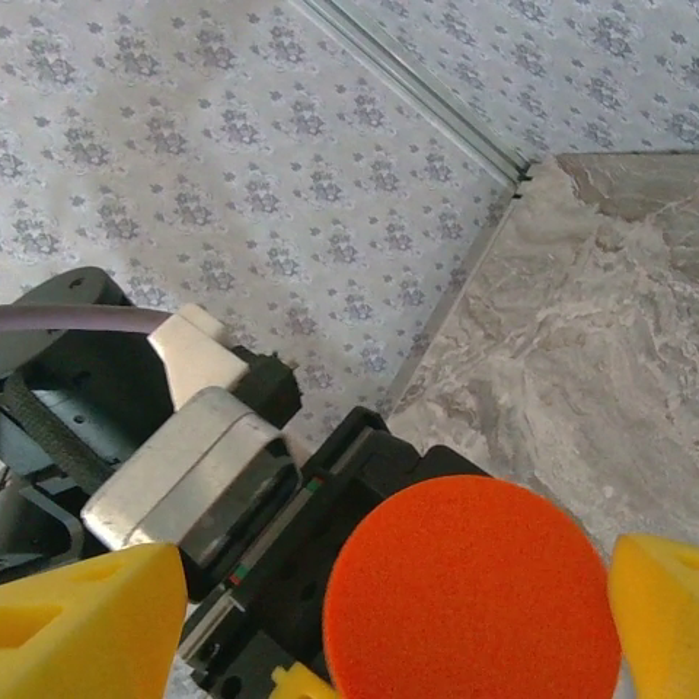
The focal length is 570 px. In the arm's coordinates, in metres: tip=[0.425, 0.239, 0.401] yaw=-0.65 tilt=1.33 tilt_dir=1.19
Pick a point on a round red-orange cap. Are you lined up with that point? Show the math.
Round red-orange cap: pixel (465, 593)
Going straight down, the gripper lands at: (436, 580)
Gap right in the picture: about 0.003 m
Gap up in the picture: about -0.003 m
Picture right, in the arm's axes = (cos(yaw), sin(yaw)) = (cos(-0.65), sin(-0.65)) = (0.796, -0.605)
Picture up, in the arm's axes = (-sin(yaw), cos(yaw)) = (0.605, 0.796)
Move = gap right * picture right + gap up * picture up = 0.003 * (0.796, -0.605) + (-0.003) * (0.605, 0.796) = (0.001, -0.004) m
Target = tip + move = (0.425, 0.239) + (0.001, -0.004) = (0.426, 0.235) m
Length of the move = sqrt(0.001^2 + (-0.004)^2) = 0.004 m
Lined up (within 0.02 m)? 0.004 < 0.02, so yes
